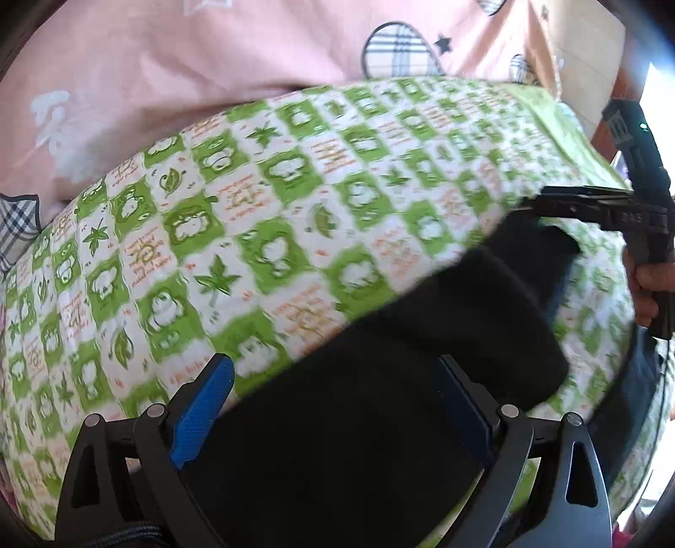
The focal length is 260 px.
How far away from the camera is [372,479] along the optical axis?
0.372 feet

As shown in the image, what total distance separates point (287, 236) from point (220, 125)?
0.125m

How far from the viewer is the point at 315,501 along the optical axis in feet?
0.349

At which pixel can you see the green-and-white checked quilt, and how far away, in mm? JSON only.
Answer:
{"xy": [211, 211], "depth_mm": 160}

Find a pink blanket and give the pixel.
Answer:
(169, 63)

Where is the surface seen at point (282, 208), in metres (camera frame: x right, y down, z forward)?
(-0.034, -0.052, 0.173)

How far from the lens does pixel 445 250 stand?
0.192 m

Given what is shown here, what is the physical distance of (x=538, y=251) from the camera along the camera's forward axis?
0.184 meters

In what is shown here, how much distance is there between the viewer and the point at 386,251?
0.594 feet

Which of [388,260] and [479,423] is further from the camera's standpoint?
[388,260]

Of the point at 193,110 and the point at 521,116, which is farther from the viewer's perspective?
the point at 521,116

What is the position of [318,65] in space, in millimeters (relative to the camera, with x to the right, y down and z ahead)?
(-15, -238, 209)

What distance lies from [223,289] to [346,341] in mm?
80

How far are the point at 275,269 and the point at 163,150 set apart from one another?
0.490ft

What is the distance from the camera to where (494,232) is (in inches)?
8.15

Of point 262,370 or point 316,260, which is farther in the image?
point 316,260

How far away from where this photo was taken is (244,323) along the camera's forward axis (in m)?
0.147

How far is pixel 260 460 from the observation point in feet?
0.379

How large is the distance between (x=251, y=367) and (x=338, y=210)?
12.1 cm
